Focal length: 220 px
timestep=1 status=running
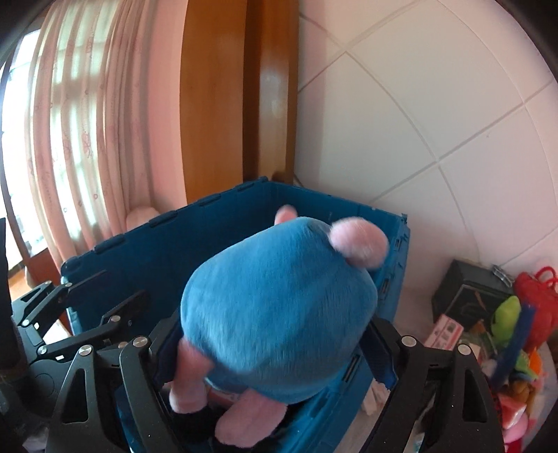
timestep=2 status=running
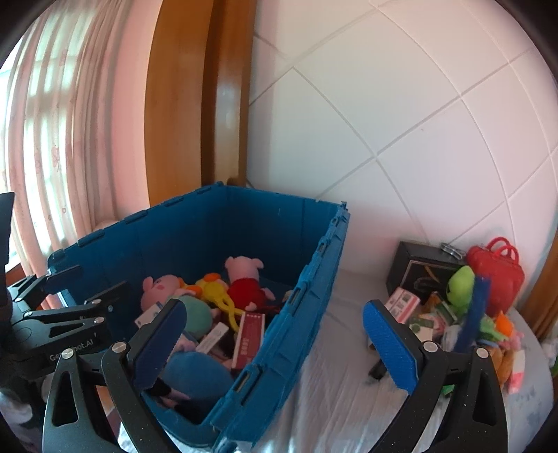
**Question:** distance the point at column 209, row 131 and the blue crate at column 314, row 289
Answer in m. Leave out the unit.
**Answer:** 0.625

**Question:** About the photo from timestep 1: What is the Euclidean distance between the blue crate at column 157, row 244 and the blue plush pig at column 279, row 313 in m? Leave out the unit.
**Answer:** 0.372

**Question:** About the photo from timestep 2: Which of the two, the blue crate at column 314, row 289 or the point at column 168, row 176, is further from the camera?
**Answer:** point at column 168, row 176

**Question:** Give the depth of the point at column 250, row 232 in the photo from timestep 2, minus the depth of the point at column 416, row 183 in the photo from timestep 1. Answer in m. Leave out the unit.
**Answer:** 0.181

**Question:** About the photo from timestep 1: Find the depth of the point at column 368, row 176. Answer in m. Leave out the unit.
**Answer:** 0.578

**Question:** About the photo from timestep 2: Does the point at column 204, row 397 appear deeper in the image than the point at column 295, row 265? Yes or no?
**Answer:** no

